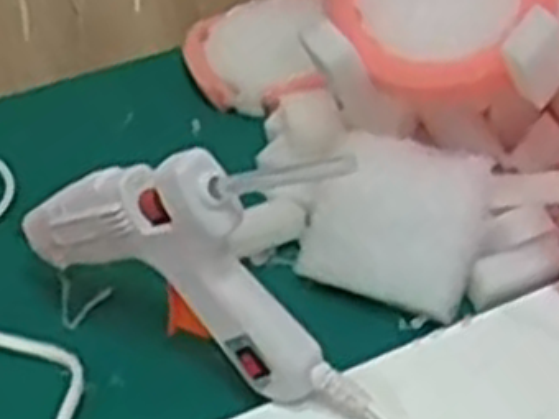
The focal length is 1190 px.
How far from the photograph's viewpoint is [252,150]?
63.9 centimetres

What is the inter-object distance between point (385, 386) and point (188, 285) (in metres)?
0.093

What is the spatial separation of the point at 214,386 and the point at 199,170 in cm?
10.9

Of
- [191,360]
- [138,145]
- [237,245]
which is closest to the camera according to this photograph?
[191,360]

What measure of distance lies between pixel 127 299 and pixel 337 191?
0.108 m

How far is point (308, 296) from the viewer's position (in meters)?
0.555

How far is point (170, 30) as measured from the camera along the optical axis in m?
0.847

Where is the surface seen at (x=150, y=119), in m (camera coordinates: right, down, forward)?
(-0.072, -0.050, 0.676)

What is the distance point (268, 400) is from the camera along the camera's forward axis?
49.9cm

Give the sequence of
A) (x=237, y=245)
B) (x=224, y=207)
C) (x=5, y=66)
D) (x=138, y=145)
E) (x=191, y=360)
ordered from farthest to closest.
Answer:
(x=5, y=66) → (x=138, y=145) → (x=237, y=245) → (x=191, y=360) → (x=224, y=207)

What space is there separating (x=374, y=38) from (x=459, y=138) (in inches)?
3.73

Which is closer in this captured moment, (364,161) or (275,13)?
(364,161)

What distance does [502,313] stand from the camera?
0.530 meters

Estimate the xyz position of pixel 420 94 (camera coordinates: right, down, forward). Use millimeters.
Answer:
(63, -52, 534)

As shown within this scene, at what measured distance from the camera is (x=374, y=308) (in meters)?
0.542

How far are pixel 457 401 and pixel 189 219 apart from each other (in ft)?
0.438

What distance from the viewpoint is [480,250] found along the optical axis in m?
0.538

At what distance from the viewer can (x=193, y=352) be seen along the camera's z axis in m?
0.522

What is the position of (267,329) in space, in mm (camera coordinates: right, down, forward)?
(-5, 48, 481)

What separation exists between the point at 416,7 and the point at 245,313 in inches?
6.33

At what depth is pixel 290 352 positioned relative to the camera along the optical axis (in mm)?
481

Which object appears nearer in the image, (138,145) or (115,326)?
(115,326)

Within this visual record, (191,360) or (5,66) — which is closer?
(191,360)
